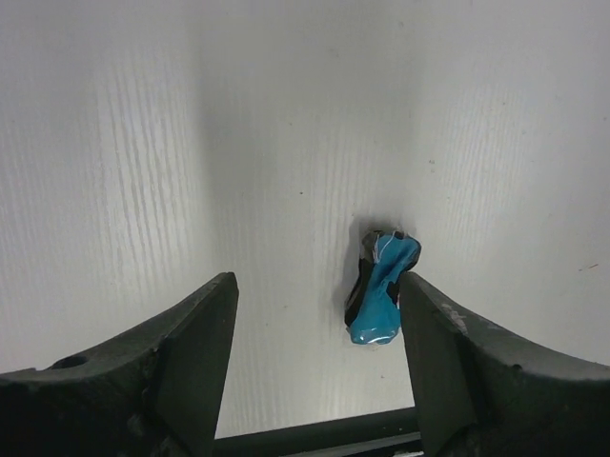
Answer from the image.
Operator: Measured from the camera, is point 341,84 farther than point 442,333?
1. Yes
2. No
Robot: 1
Operator: Range to point 326,49?
1. 6.1 inches
2. 8.8 inches
Robot: 2
Operator: what is distance of point 166,345 to the camera
1. 0.5 inches
2. 0.9 inches
3. 1.8 inches
4. 3.3 inches
Robot: 4
Operator: Which is nearer to us in this shot, point 436,206 or point 357,71?
1. point 436,206
2. point 357,71
Robot: 2
Operator: What's the z-distance of point 226,267 from the camera?
1. 16.8 inches
2. 9.9 inches
Robot: 2
Operator: What is the true 3D distance from point 326,49 to point 442,333?
1. 4.6 inches
2. 7.0 inches
Robot: 2
Operator: Please estimate how far point 226,267 lies from point 341,84.
1. 3.0 inches
2. 8.3 inches
3. 5.0 inches
Robot: 3
Operator: Distance from point 436,206 to point 166,345?
1. 8.6 inches
2. 4.3 inches
3. 2.1 inches
4. 1.0 inches
Robot: 1
